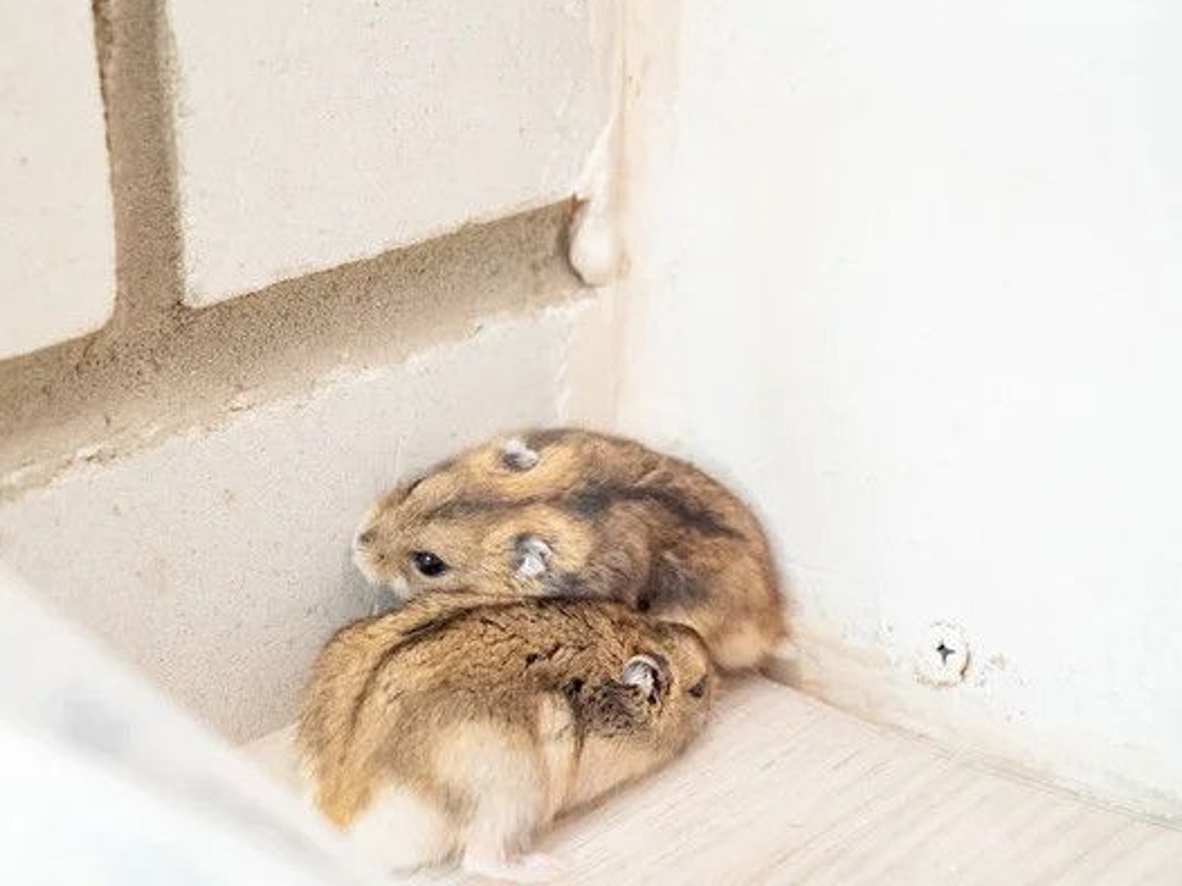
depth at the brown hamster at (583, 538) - 47 cm
